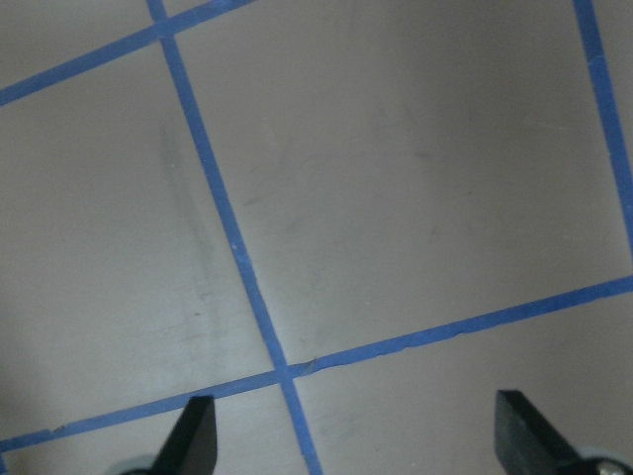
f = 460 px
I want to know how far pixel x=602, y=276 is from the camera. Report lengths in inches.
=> Measured from the camera, pixel x=602, y=276 is 11.3in away.
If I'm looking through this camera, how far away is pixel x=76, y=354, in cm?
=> The distance from the camera to pixel x=76, y=354 is 33.7cm.
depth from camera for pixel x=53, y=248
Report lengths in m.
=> From where the picture was taken, pixel x=53, y=248 is about 0.324m away.
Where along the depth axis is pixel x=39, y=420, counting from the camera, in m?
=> Looking through the camera, pixel x=39, y=420 is about 0.350m away.
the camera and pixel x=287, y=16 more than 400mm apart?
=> no
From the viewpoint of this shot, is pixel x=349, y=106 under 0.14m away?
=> no
